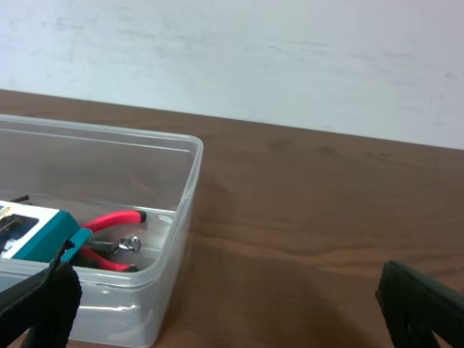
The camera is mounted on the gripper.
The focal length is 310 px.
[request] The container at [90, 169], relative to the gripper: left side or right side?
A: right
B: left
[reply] B
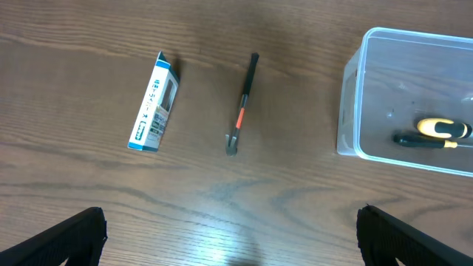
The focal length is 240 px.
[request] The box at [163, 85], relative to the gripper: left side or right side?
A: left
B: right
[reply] A
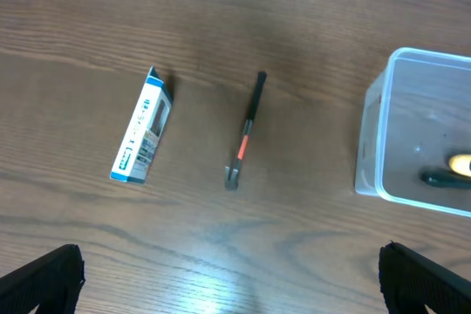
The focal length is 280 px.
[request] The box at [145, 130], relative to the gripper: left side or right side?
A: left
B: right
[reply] A
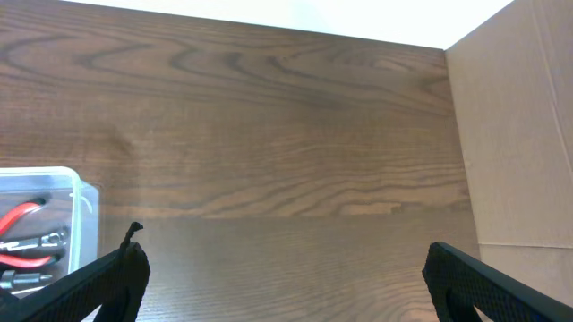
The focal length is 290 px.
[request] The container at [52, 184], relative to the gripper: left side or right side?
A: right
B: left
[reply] B
